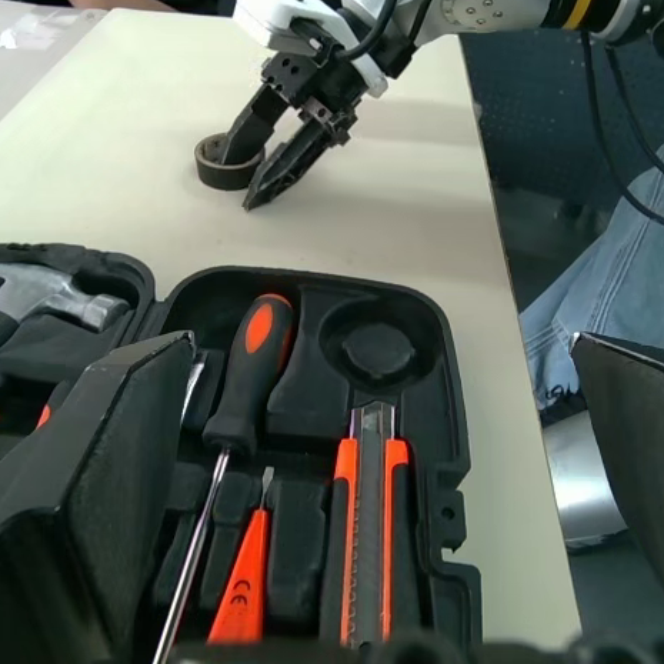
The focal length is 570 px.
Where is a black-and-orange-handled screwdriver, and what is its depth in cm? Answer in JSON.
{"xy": [370, 591], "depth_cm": 19.1}
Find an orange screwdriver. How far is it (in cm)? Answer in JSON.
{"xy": [240, 614], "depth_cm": 18.6}
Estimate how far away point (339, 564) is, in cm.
19.8
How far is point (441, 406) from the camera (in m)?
0.25
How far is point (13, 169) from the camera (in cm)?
39.5
